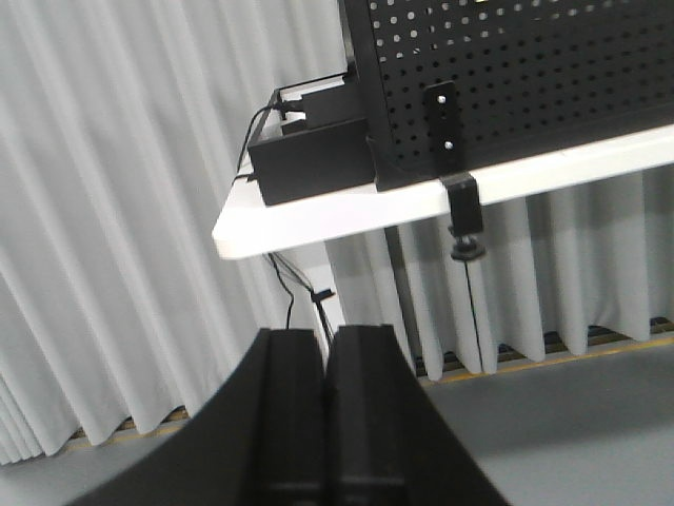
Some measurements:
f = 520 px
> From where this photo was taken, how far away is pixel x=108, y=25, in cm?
That's 112.6 cm.
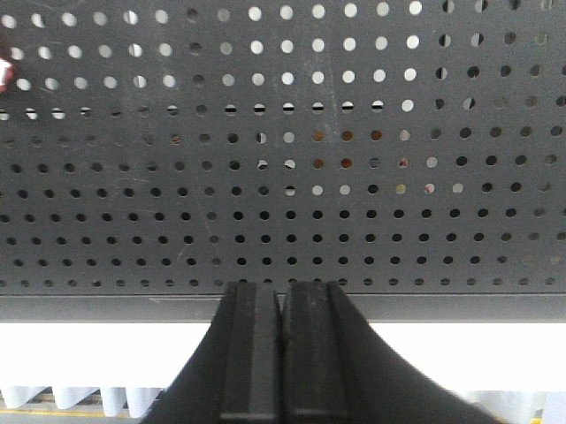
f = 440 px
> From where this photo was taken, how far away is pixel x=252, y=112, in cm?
That's 23.8 cm.
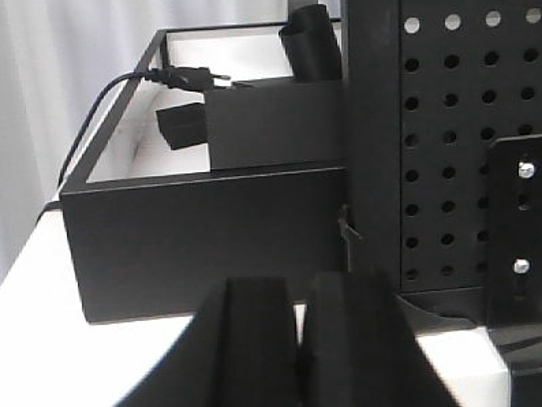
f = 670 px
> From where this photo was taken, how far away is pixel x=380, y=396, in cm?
That's 8.2 cm.
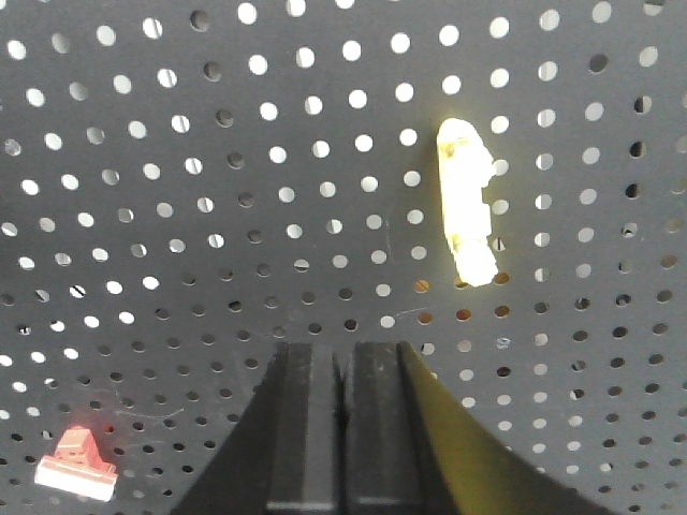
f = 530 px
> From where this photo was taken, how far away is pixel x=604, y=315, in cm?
That's 22.3 cm.
